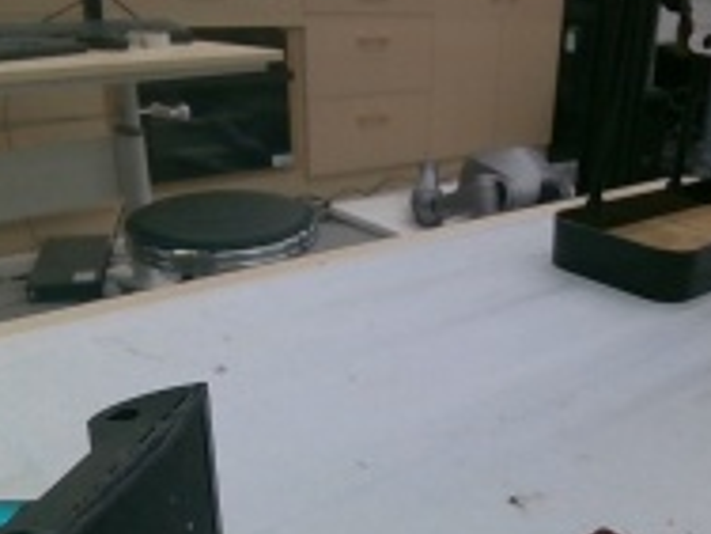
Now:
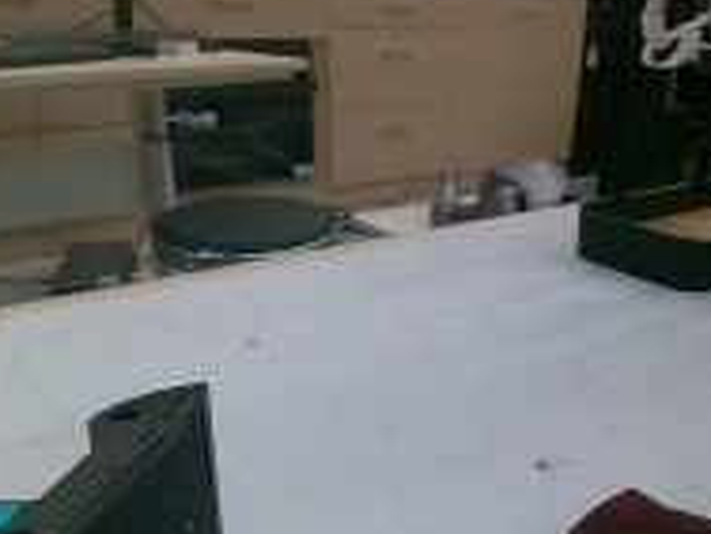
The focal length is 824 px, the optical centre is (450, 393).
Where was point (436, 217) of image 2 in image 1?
[416, 207]
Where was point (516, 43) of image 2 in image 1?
[493, 28]
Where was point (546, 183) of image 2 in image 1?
[526, 172]
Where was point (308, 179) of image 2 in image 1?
[285, 169]
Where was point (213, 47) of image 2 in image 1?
[186, 37]
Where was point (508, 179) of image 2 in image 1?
[488, 168]
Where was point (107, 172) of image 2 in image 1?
[80, 167]
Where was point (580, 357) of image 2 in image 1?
[554, 378]
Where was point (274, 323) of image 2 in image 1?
[242, 347]
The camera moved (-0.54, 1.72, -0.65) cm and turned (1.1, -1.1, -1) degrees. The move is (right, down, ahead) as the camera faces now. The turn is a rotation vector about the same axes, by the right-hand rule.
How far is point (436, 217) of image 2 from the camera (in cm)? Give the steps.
Match in image 1: (416, 207)
Lens distortion: small
Corrected for the turn = (416, 207) rotated by (-1.1, 1.1, 1) degrees = (435, 223)
Shift in y = 223 - 217 = 6 px, too small to triangulate
Depth by eye: about 275.1 cm
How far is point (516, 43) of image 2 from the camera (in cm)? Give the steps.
Match in image 1: (493, 28)
Lens distortion: small
Corrected for the turn = (493, 28) rotated by (-1.1, 1.1, 1) degrees = (515, 47)
Shift in y = 47 - 43 = 4 px, too small to triangulate
Depth by eye: about 315.7 cm
